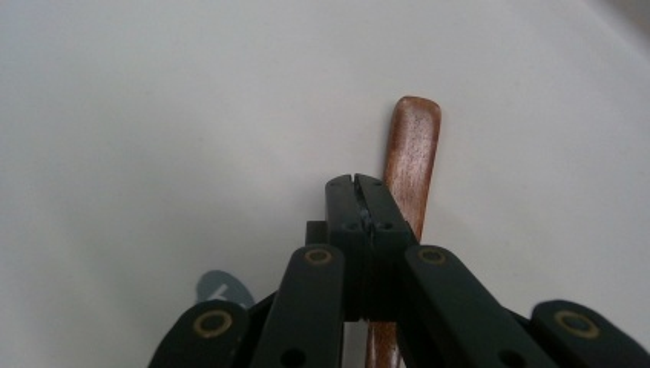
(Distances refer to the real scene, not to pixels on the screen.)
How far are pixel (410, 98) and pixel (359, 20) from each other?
3.9 cm.
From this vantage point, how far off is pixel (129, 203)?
11.8 cm.
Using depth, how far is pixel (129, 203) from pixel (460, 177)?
11.7 cm.
